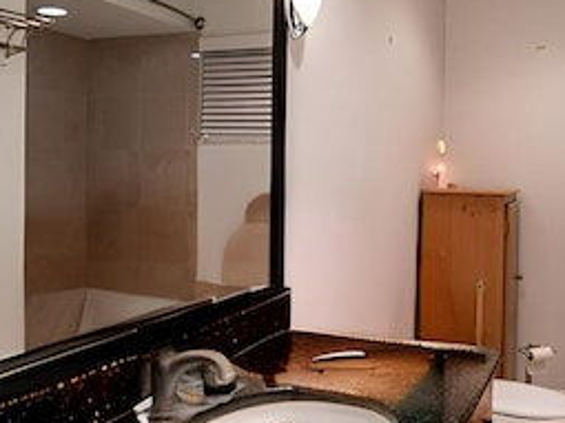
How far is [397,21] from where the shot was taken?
3054mm

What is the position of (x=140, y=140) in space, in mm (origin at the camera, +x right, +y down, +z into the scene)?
(-270, -139, 1457)

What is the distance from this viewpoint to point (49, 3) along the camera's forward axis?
126 centimetres

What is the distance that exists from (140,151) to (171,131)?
114 mm

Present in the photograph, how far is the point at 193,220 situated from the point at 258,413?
17.8 inches

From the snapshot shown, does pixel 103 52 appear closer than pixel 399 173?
Yes

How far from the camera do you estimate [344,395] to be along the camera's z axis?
4.67ft

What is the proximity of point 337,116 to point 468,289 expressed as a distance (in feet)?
4.66

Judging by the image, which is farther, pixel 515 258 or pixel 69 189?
pixel 515 258

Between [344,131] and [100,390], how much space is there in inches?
54.6

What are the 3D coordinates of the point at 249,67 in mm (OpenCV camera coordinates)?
(-77, -356, 1812)

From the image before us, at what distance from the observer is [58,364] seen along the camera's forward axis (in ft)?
4.02

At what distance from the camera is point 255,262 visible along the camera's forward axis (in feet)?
6.21

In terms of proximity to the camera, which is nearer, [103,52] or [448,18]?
[103,52]

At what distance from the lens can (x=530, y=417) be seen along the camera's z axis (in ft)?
8.72

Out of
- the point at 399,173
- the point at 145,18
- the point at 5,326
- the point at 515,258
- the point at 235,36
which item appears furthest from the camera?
the point at 515,258

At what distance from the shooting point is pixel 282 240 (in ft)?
6.49

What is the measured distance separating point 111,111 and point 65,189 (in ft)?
0.59

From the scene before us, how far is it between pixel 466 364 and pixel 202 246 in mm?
657

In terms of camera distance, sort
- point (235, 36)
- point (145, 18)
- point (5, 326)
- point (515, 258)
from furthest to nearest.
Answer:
point (515, 258), point (235, 36), point (145, 18), point (5, 326)

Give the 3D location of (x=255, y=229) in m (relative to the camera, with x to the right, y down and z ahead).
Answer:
(-0.06, 0.04, 1.88)

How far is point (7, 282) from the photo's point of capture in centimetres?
119

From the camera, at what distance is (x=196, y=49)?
165 cm
